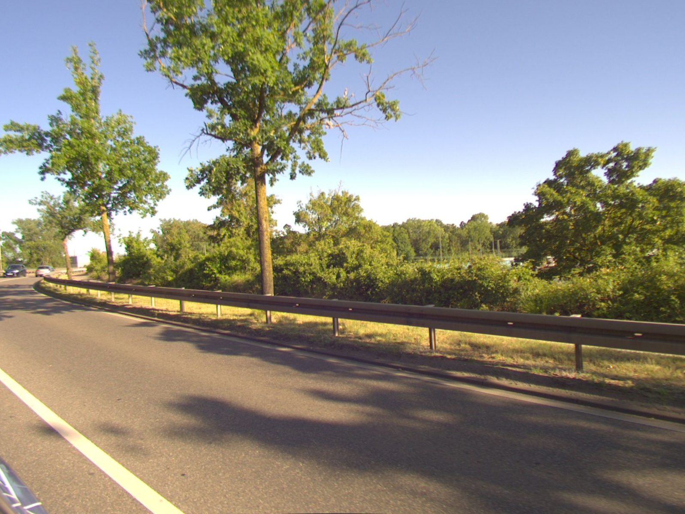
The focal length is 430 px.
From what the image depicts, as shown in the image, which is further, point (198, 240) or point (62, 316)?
point (198, 240)

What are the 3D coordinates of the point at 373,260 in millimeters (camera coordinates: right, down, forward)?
(944, 91, 12934)

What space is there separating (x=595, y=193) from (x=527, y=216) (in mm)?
2199

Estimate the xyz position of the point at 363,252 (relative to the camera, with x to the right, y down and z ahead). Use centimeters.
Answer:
(67, -16, 1410)

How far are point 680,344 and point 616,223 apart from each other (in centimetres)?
1206

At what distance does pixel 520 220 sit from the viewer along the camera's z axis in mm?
15007

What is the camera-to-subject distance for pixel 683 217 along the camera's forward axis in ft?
39.3

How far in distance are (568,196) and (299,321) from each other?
30.4 feet

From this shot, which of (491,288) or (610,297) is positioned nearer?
(610,297)

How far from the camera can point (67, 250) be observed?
26661 millimetres

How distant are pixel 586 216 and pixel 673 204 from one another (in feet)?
8.16

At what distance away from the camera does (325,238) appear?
1810 cm

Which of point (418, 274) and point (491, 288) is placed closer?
point (491, 288)

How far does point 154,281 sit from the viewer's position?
23.1 metres

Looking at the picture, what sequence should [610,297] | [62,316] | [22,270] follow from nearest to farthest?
[610,297], [62,316], [22,270]

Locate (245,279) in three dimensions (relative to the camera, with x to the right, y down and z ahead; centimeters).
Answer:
(-382, 85, 1673)

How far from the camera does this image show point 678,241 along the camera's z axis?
44.8 feet

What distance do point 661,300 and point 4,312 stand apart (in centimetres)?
1845

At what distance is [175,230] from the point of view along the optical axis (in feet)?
111

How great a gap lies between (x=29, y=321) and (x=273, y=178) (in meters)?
8.19

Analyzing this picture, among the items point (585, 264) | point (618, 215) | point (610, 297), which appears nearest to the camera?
point (610, 297)

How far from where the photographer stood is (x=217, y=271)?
18096 mm

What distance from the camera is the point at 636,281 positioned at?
8387 millimetres
